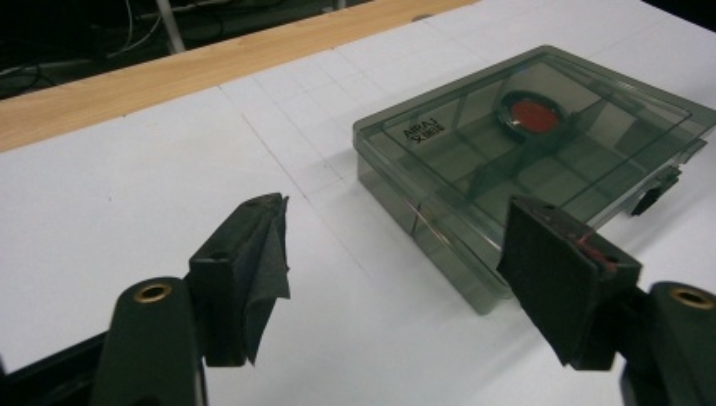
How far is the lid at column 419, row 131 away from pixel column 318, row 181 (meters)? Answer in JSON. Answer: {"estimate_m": 0.079}
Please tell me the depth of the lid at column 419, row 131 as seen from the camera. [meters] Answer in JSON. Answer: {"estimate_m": 0.231}
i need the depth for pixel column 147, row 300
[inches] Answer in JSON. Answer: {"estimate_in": 2.6}
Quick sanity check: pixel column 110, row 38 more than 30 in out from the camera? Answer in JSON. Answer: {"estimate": true}
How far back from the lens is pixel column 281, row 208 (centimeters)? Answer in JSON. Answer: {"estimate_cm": 9.8}
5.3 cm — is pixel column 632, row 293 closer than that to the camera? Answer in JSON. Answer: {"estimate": false}
